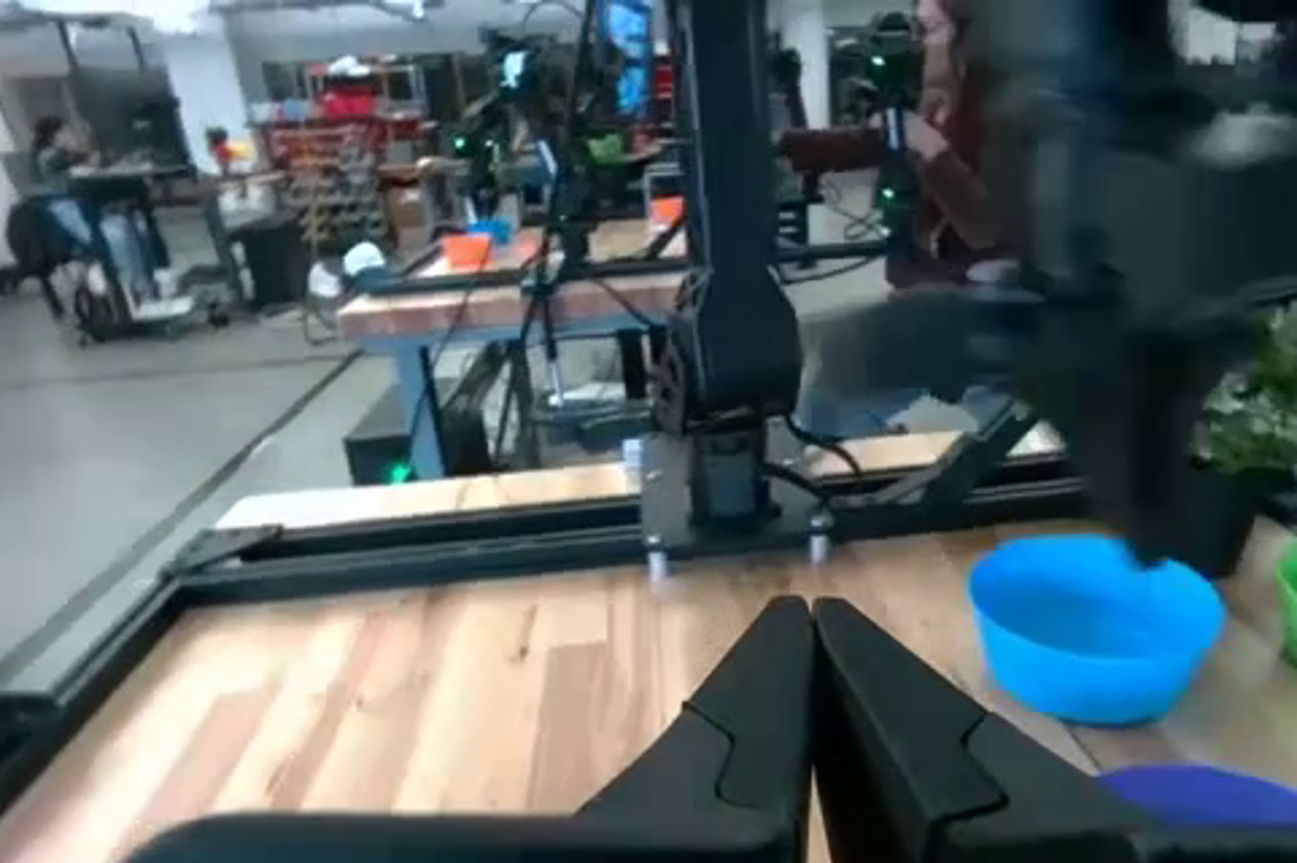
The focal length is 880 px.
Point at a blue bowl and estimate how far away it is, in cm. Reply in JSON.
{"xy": [1098, 629], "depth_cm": 47.6}
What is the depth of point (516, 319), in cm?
159.3
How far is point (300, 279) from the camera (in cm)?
512.5
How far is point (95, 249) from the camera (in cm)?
475.6
